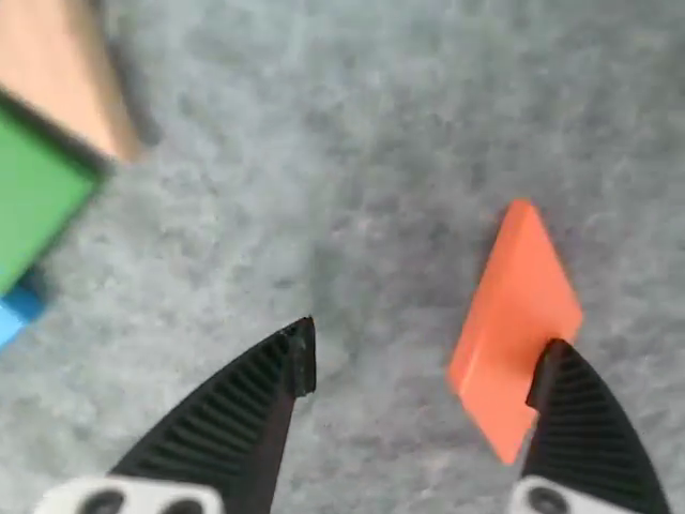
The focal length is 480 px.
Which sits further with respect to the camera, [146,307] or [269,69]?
[146,307]

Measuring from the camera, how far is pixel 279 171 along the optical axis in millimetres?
109

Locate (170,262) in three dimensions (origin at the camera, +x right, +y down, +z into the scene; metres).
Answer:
(-0.041, 0.003, 0.119)

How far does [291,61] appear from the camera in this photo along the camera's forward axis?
9.9 centimetres

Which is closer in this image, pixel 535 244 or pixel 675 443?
pixel 535 244

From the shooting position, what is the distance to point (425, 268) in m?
0.117

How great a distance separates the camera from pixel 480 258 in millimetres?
116

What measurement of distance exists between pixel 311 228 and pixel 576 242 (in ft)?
0.202

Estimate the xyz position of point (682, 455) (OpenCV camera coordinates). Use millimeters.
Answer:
(100, 59, 140)

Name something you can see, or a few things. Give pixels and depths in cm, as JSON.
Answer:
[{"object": "tan triangle", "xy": [64, 76], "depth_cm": 9.8}, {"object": "green square", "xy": [31, 193], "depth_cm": 10.6}, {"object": "grey carpet", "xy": [353, 139], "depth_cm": 10.5}]

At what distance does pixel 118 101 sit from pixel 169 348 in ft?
0.208

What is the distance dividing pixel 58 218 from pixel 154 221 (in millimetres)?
20

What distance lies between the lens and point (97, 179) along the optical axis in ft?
0.362

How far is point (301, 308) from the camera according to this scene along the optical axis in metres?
0.124

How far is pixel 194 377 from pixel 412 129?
0.287 feet

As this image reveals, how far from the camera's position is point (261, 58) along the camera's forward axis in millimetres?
99

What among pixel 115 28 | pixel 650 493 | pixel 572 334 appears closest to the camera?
pixel 650 493

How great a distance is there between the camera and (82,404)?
0.458ft
